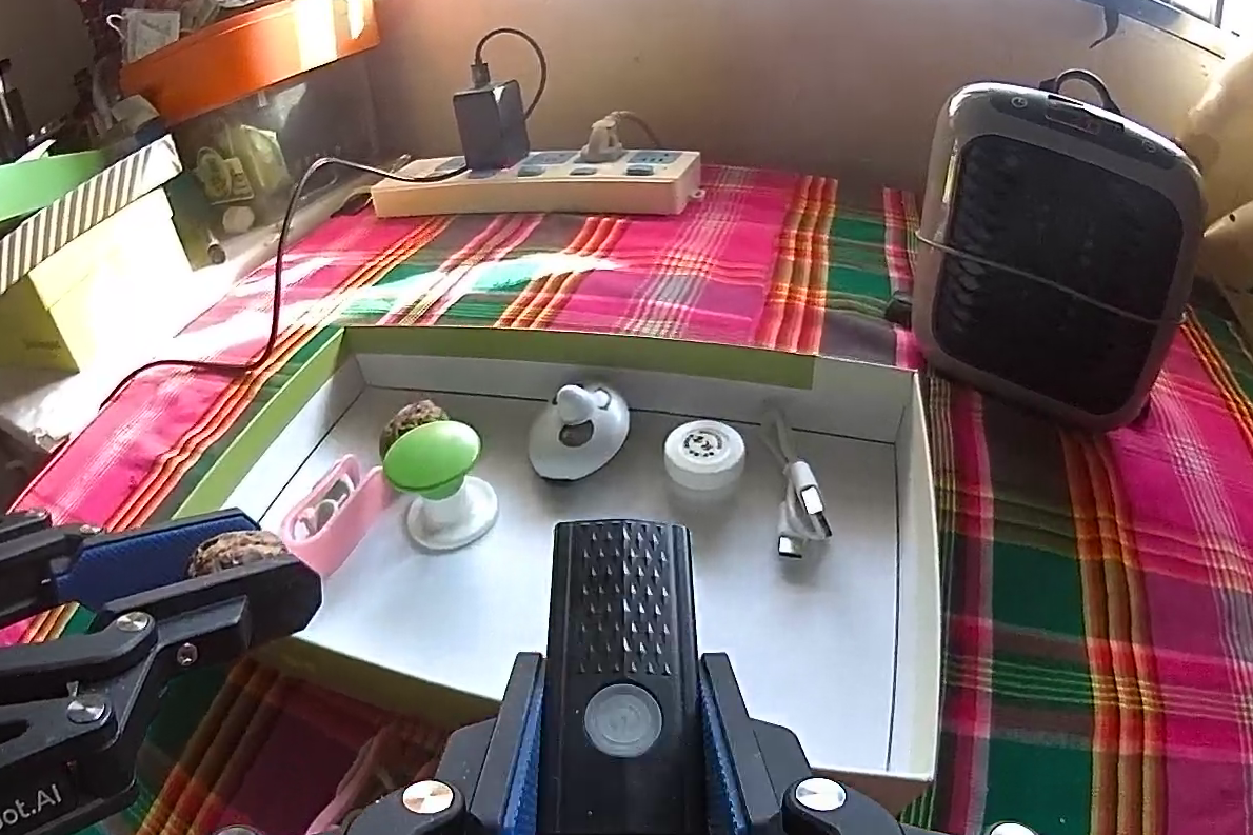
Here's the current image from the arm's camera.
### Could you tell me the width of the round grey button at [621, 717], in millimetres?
Probably around 13 mm.

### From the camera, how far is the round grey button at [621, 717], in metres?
The round grey button at [621, 717] sits about 0.103 m away.

